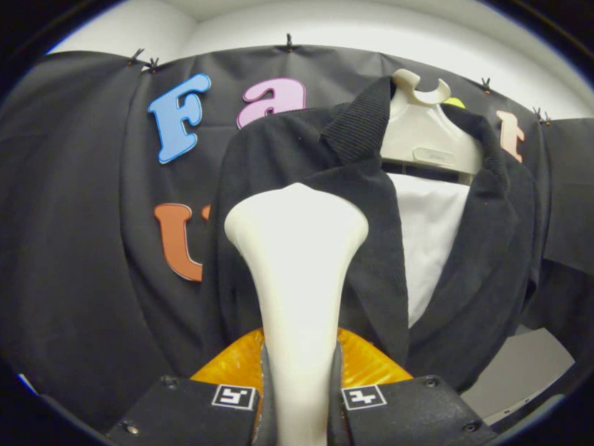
Operator: If I'm looking through this camera, how far away is the cream-white garment steamer located at (299, 275), in centimeters? Just the number.
Robot: 11.7
Operator: Please compare the black jacket located at (299, 153) and the surface at (183, 85) and say which is nearer to the camera.
Robot: black jacket located at (299, 153)
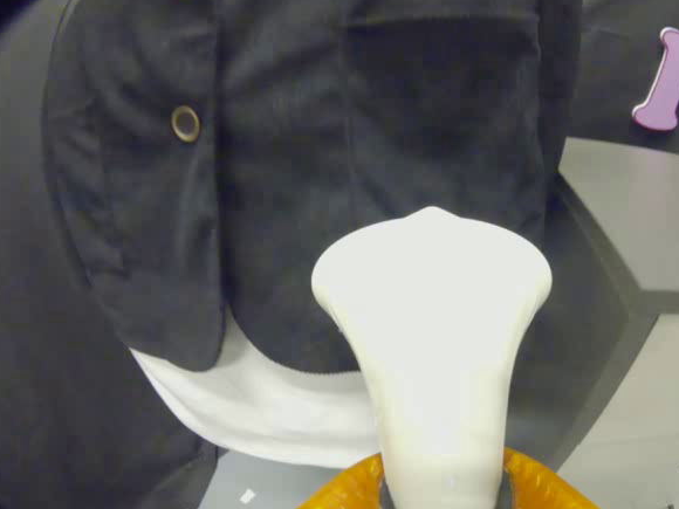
Operator: If I'm looking through this camera, how far away is the dark jacket located at (348, 108), in centimeters? Just the number.
Robot: 17.7
Operator: Please compare the surface at (192, 364) and the surface at (423, 383) and say which is nearer to the camera.
Robot: surface at (423, 383)
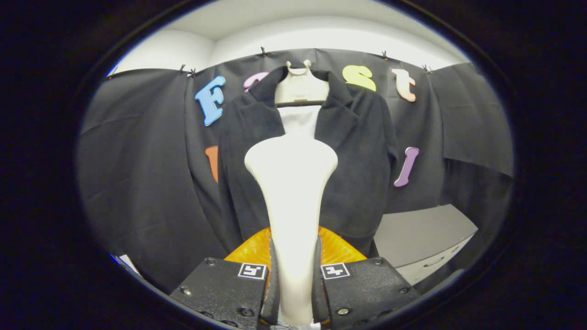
Operator: If I'm looking through this camera, how far away is the surface at (379, 196), in centimeters? Just the number.
Robot: 28.8
Operator: Please compare the surface at (226, 85) and the surface at (365, 132) and say which is nearer to the camera.
Robot: surface at (365, 132)
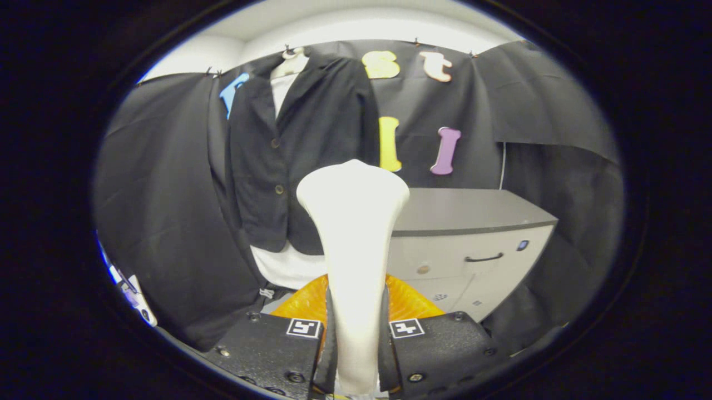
Operator: If I'm looking through this camera, how far away is the black buttoned jacket located at (300, 144), in centimeters? Just the number.
Robot: 38.2
Operator: Please compare the grey cabinet located at (473, 245) and the white garment steamer located at (353, 222) and say which is nearer to the camera.
Robot: white garment steamer
